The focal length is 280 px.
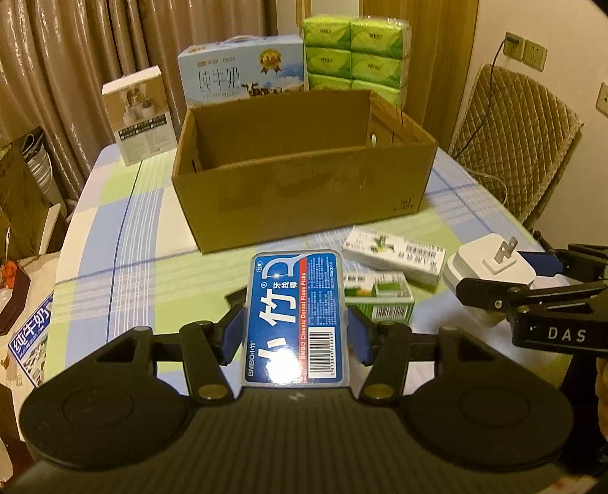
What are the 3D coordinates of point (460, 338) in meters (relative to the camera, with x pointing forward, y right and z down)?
(0.079, 0.055, 0.032)

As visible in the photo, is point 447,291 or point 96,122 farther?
point 96,122

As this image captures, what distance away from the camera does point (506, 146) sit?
690 mm

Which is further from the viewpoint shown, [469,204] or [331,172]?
[469,204]

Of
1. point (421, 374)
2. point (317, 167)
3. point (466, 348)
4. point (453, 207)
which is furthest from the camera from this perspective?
point (453, 207)

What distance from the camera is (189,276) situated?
0.35 meters

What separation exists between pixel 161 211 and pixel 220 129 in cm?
17.2

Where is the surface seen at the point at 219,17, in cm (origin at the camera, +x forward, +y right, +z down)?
(101.7, -37.7, -109.4)

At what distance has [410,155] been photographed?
0.33 meters

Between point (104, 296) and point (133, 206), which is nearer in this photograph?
point (104, 296)

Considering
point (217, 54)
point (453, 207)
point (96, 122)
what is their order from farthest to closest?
point (96, 122), point (217, 54), point (453, 207)

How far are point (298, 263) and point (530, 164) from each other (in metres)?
0.88

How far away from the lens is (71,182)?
4.006 ft

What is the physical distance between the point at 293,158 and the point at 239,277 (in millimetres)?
160

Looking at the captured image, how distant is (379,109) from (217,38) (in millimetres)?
1145

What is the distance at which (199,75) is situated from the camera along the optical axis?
0.50 m

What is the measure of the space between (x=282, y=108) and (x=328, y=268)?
1.268 feet

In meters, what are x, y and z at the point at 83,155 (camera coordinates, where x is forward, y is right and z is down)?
(1.188, -1.180, -0.478)

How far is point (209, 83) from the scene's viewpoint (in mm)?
522

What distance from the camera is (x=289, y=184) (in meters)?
0.32

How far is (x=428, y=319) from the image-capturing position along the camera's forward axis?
0.974 ft

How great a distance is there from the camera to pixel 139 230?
40.5 cm

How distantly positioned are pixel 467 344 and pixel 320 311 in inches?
2.87
